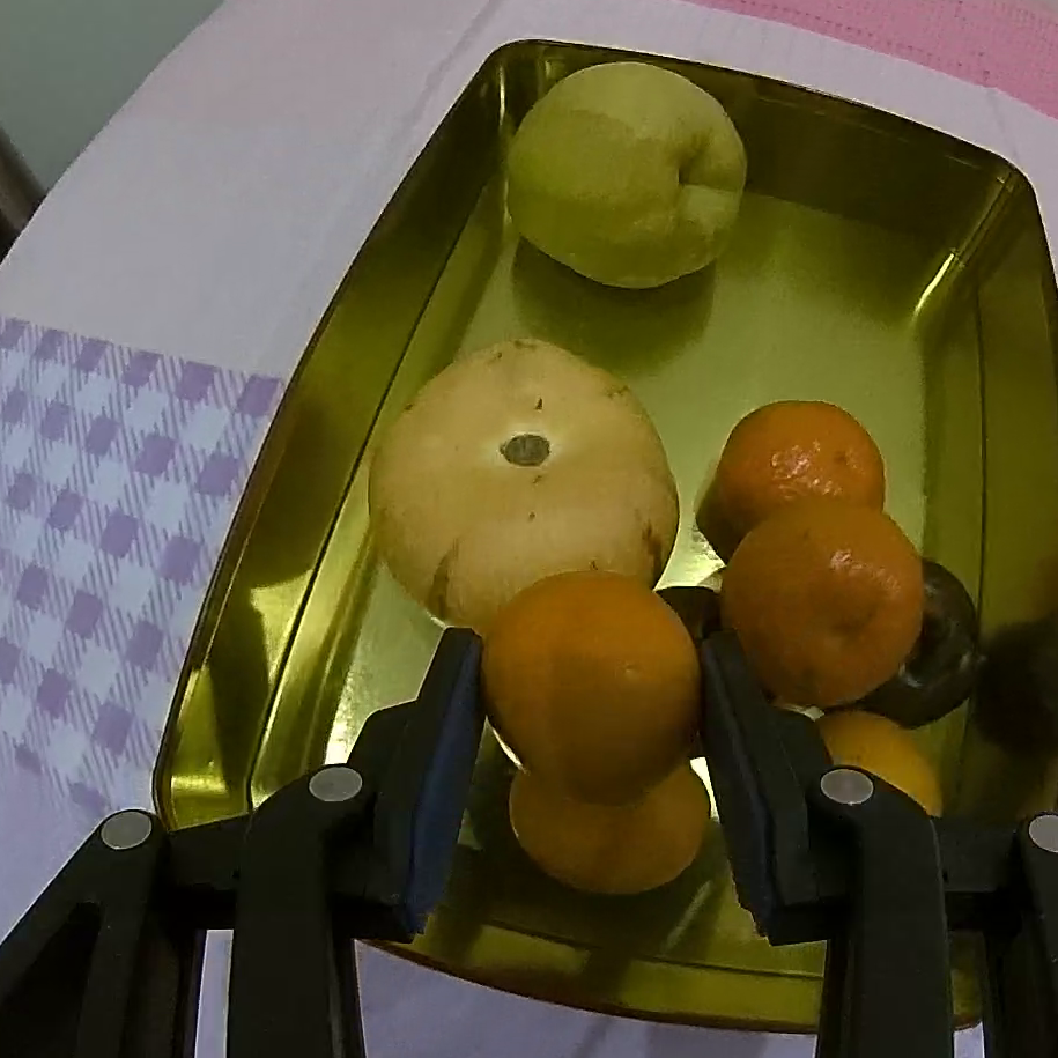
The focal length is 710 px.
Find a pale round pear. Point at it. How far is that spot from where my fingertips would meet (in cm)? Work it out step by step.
Where the fingertips would meet: at (584, 649), depth ≈ 13.1 cm
Pale round pear: at (520, 479), depth ≈ 13.5 cm
Ahead = object depth - fingertip depth = 13.5 - 13.1 = 0.4 cm
Right of the fingertips ≈ -1.2 cm
Down from the fingertips ≈ -3.2 cm
Total distance = √(ahead² + right² + down²) = √(0.4² + (-1.2)² + (-3.2)²) = 3.4 cm
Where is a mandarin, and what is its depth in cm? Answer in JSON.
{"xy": [590, 682], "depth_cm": 10.1}
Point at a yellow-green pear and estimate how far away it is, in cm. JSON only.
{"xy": [624, 175], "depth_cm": 16.5}
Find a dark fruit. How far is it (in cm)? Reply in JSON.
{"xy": [944, 642], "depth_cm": 14.4}
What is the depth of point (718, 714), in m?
0.095
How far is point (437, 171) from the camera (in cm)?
18.0
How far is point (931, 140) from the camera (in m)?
0.184
